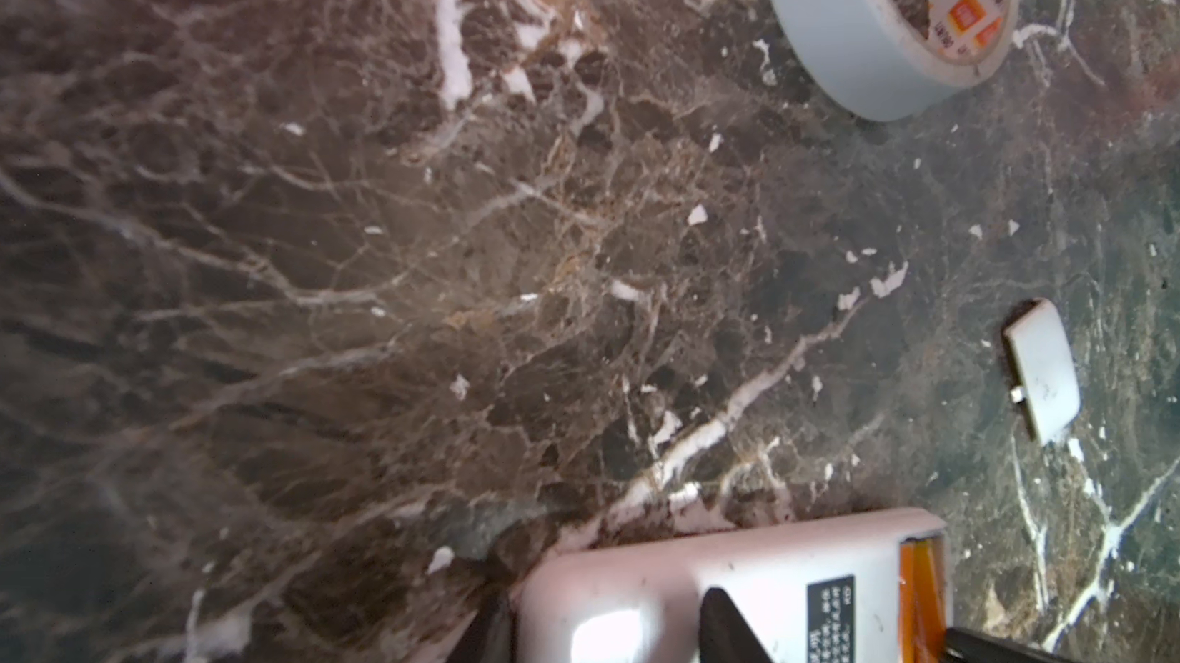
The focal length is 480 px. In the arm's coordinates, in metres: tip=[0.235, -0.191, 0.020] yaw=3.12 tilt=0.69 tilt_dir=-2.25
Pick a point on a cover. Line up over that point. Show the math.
Cover: pixel (1041, 371)
Going straight down, the gripper lands at: (596, 618)
Gap right in the image ≈ 0.202 m
Gap up in the image ≈ 0.044 m
Image right, in the arm's axes = (cos(yaw), sin(yaw)) = (cos(3.12), sin(3.12)) = (-1.000, 0.022)
Image up, in the arm's axes = (-sin(yaw), cos(yaw)) = (-0.022, -1.000)
Move = gap right × image right + gap up × image up = 0.202 × (-1.000, 0.022) + 0.044 × (-0.022, -1.000) = (-0.203, -0.040) m
New position = tip + move = (0.235, -0.191) + (-0.203, -0.040) = (0.032, -0.231) m
Distance to move = √((-0.203)² + (-0.040)²) = 0.207 m
Lined up already (within 0.02 m)? 0.207 ≥ 0.02, so no
